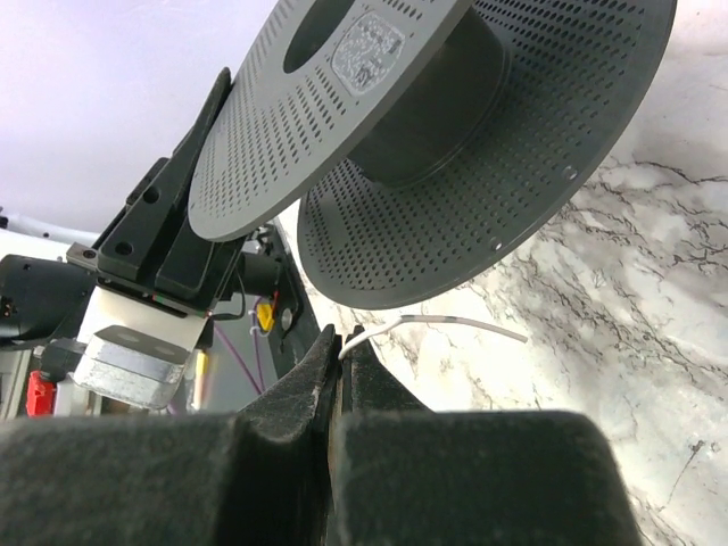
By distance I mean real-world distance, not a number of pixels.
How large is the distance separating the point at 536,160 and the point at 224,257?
188 millimetres

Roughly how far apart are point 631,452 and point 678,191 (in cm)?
14.3

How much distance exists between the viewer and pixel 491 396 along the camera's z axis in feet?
1.054

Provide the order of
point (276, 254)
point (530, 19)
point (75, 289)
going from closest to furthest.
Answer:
point (530, 19) < point (75, 289) < point (276, 254)

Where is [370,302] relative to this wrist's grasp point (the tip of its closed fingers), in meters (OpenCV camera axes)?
(0.007, -0.010, 0.024)

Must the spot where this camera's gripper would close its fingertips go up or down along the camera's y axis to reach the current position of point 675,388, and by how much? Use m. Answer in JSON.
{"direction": "down", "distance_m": 0.038}

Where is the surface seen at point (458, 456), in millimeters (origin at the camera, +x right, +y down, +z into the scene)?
(7, 13, 32)

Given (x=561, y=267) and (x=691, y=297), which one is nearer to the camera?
(x=691, y=297)

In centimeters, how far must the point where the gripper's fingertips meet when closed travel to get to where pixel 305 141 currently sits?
6.3

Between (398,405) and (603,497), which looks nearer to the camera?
(603,497)

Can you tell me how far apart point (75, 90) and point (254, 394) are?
0.545m

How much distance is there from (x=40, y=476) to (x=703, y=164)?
0.289 metres

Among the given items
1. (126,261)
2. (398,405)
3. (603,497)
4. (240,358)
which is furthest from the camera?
(240,358)

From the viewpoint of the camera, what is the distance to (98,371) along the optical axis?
191 mm

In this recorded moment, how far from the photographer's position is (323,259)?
0.214m

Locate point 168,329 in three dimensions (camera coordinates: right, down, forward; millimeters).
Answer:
(-107, 29, 240)

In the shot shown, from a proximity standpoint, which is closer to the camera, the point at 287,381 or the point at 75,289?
the point at 287,381

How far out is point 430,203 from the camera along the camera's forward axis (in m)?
0.170

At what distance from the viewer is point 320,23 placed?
19.1cm

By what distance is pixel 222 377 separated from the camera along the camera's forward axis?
33.55 inches

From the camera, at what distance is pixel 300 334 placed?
0.594 m

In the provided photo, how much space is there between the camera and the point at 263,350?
2.276 feet

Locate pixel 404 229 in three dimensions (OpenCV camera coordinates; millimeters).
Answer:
(15, -19, 176)

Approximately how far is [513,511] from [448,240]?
0.130 m

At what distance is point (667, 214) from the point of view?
9.44 inches

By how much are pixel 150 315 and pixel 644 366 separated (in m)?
0.268

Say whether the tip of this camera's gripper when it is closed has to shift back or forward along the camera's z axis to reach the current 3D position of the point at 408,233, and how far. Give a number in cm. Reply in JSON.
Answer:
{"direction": "forward", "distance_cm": 2.3}
